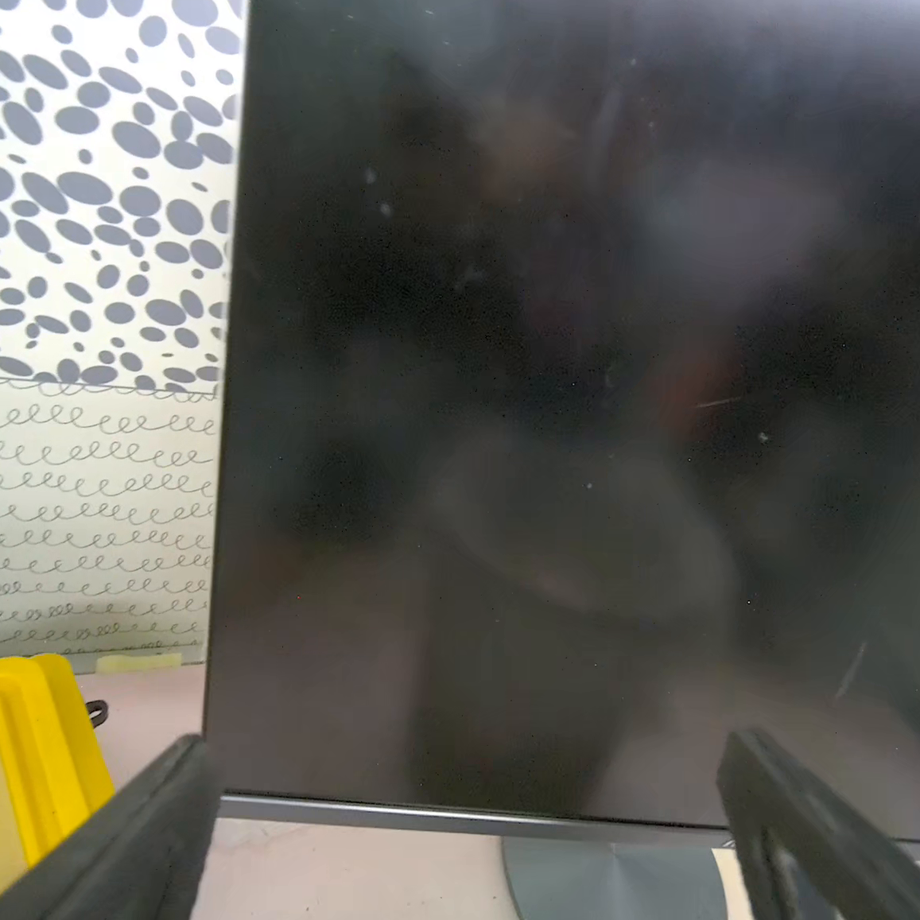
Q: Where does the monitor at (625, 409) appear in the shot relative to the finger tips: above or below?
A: above
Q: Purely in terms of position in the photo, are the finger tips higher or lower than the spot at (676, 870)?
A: higher
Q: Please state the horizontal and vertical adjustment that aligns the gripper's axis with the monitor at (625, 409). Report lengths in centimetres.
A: right by 5.1, then up by 2.2
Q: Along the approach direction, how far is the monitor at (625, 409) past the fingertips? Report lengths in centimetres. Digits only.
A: 10.2
